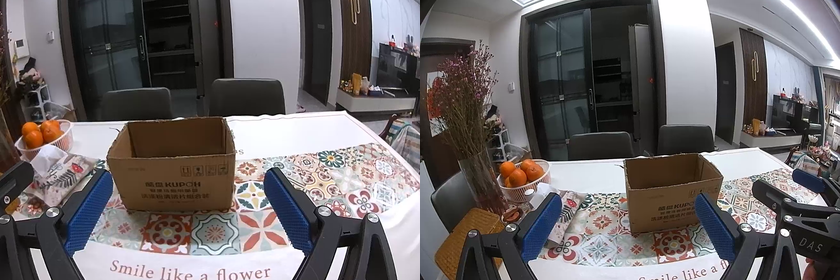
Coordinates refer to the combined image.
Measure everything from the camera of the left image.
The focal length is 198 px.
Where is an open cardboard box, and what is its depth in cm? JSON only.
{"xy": [172, 167], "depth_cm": 32.5}
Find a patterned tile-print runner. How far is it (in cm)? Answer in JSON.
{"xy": [328, 177], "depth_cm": 39.9}
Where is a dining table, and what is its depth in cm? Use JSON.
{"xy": [296, 125], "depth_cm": 67.9}
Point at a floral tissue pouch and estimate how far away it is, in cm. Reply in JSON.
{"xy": [63, 177], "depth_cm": 42.1}
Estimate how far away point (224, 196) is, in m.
0.354
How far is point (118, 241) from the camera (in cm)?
31.1
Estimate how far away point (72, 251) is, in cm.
6.1
